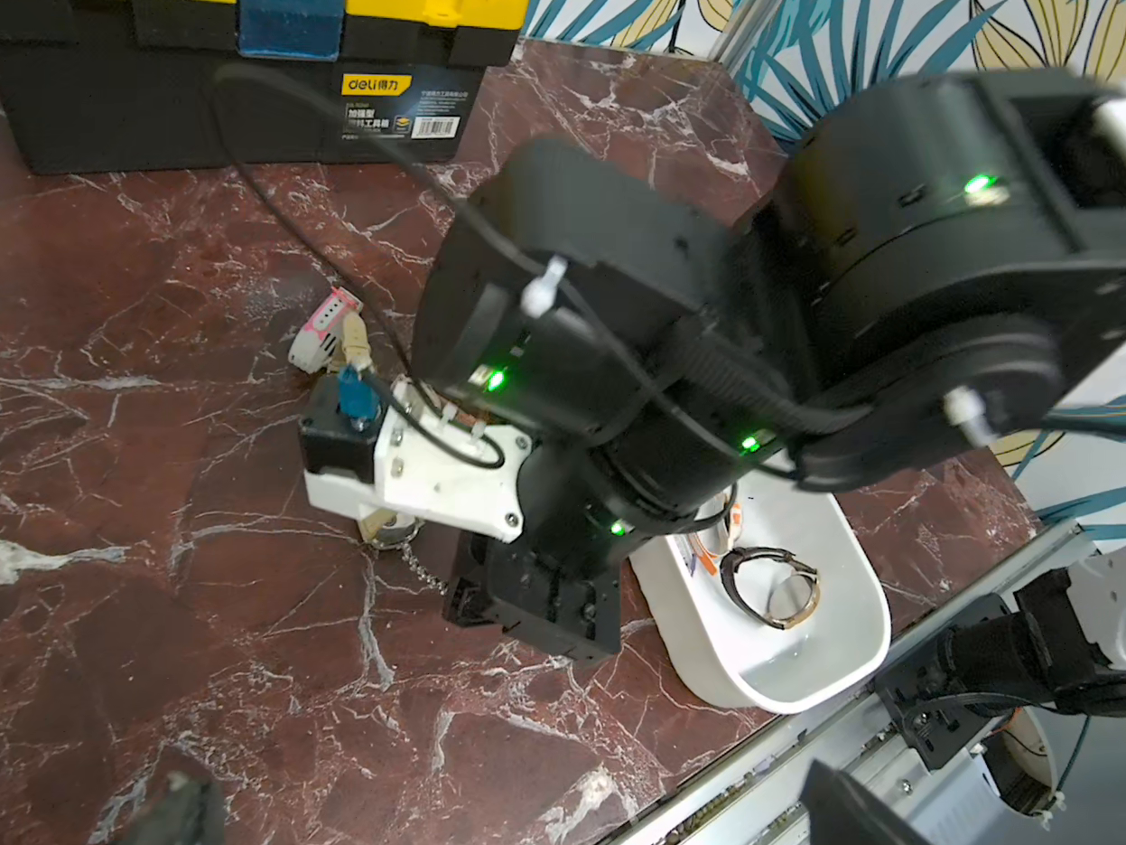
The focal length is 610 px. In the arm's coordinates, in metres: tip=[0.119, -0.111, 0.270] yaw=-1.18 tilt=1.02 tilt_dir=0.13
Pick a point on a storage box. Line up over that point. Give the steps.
Storage box: at (823, 680)
Spot straight below the gripper: (314, 809)
Gap right in the image ≈ 0.311 m
Gap up in the image ≈ 0.069 m
Image right, in the arm's axes = (cos(yaw), sin(yaw)) = (cos(-1.18), sin(-1.18)) = (0.381, -0.925)
Image up, in the arm's axes = (-sin(yaw), cos(yaw)) = (0.925, 0.381)
Move = gap right × image right + gap up × image up = 0.311 × (0.381, -0.925) + 0.069 × (0.925, 0.381) = (0.182, -0.261) m
Target = tip + move = (0.119, -0.111) + (0.182, -0.261) = (0.301, -0.372) m
Length of the move = √(0.182² + (-0.261)²) = 0.318 m
Lined up already (within 0.02 m)? 0.318 ≥ 0.02, so no
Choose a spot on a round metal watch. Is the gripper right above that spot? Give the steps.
Round metal watch: at (388, 530)
Spot straight below the gripper: (314, 809)
Gap right in the image ≈ 0.024 m
Gap up in the image ≈ 0.145 m
Image right, in the arm's axes = (cos(yaw), sin(yaw)) = (cos(-1.18), sin(-1.18)) = (0.381, -0.925)
Image up, in the arm's axes = (-sin(yaw), cos(yaw)) = (0.925, 0.381)
Move = gap right × image right + gap up × image up = 0.024 × (0.381, -0.925) + 0.145 × (0.925, 0.381) = (0.143, 0.033) m
Target = tip + move = (0.119, -0.111) + (0.143, 0.033) = (0.262, -0.078) m
Length of the move = √(0.143² + 0.033²) = 0.147 m
Lined up (within 0.02 m)? 0.147 ≥ 0.02, so no
